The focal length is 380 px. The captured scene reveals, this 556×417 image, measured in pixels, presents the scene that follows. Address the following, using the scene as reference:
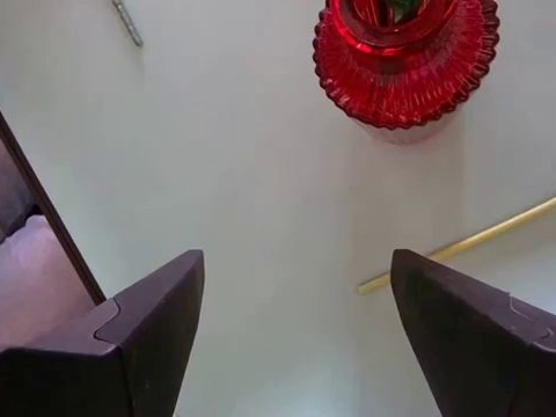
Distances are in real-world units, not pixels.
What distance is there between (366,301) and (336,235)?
0.043m

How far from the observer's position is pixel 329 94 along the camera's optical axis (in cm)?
13.1

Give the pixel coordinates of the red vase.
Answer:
[405, 58]

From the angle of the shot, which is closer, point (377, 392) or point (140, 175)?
point (377, 392)

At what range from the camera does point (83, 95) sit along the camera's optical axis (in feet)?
0.912

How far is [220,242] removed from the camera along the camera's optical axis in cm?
25.4

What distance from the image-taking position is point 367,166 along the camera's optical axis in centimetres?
21.8

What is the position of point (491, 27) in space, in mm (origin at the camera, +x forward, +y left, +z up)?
(114, -65, 55)

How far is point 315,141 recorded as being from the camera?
22.7cm

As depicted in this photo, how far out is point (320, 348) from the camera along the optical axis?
239 mm

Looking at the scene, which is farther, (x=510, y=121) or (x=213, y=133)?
(x=213, y=133)

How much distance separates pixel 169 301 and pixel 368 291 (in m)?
0.172

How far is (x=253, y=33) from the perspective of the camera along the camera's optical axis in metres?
0.232

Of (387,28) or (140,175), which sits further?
(140,175)

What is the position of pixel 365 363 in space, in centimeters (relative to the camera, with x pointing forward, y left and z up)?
(23.0, -5.3, -9.4)

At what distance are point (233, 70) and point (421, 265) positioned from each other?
0.620ft

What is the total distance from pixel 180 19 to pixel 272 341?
223 millimetres

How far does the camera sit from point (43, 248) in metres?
0.560
